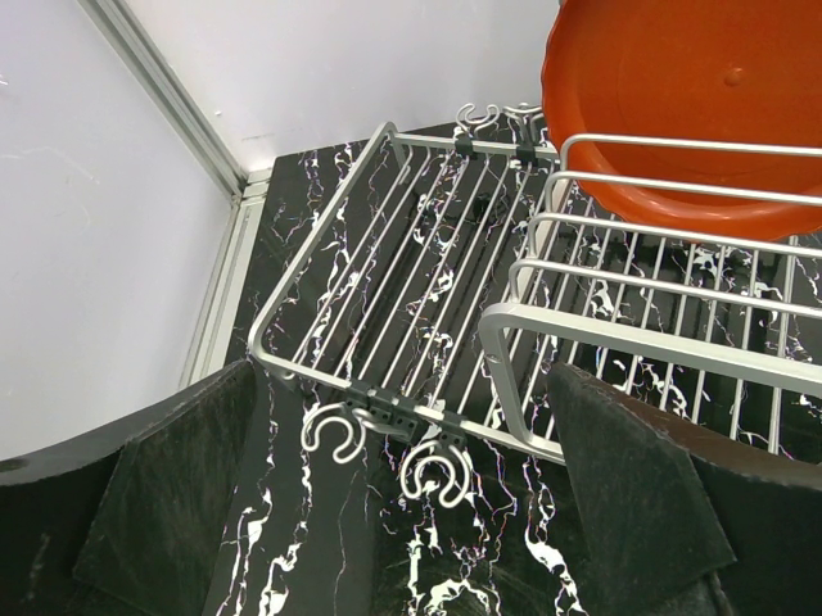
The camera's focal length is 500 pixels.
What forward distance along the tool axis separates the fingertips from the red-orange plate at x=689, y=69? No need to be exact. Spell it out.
Seventeen centimetres
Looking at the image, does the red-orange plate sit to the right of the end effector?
Yes
